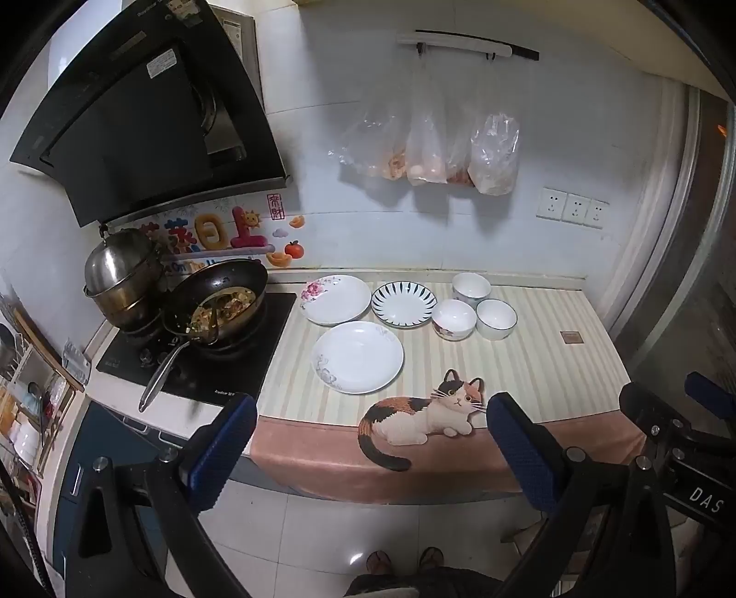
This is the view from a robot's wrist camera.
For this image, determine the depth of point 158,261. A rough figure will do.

Looks like 70cm.

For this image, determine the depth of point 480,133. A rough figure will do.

Looks like 45cm.

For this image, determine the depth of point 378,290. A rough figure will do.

Looks like 82cm.

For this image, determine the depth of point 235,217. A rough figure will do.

Looks like 75cm.

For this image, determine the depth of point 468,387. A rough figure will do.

Looks like 59cm.

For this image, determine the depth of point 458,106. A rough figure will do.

Looks like 47cm.

